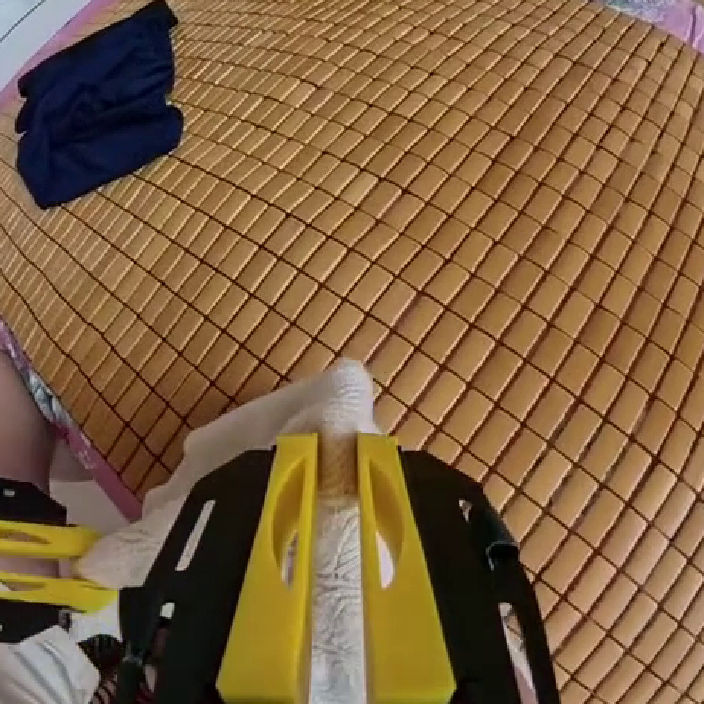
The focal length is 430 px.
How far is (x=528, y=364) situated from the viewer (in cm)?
29.7

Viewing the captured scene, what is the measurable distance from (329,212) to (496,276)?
152 mm

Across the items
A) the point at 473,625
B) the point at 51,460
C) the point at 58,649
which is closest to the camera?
the point at 473,625

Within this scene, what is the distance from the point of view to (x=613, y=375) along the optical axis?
0.928 ft

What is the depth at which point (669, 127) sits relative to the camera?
0.350 m

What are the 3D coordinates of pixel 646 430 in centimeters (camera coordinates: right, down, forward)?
(21.4, 4.7, 26.5)

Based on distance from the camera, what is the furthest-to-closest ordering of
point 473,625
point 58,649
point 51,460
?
1. point 51,460
2. point 58,649
3. point 473,625

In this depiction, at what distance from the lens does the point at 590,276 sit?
1.028 feet

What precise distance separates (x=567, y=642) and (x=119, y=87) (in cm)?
76.0

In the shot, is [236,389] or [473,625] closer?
[473,625]

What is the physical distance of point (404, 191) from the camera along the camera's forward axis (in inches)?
14.56

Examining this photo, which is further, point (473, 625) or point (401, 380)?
point (401, 380)

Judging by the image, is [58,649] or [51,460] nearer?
[58,649]

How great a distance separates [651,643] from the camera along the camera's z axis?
21.1 cm

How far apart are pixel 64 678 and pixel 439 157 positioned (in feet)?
1.937

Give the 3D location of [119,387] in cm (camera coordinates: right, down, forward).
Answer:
(-21.0, 2.6, 35.3)

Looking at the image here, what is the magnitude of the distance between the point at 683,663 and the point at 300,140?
1.842 ft

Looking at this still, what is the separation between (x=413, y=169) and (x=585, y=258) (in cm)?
16.6

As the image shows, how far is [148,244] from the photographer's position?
15.97 inches

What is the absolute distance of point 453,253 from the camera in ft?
1.121

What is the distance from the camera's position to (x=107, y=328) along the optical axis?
38.0cm

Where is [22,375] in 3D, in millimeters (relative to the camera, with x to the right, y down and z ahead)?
(-372, 10, 401)

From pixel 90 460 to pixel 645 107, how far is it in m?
0.657
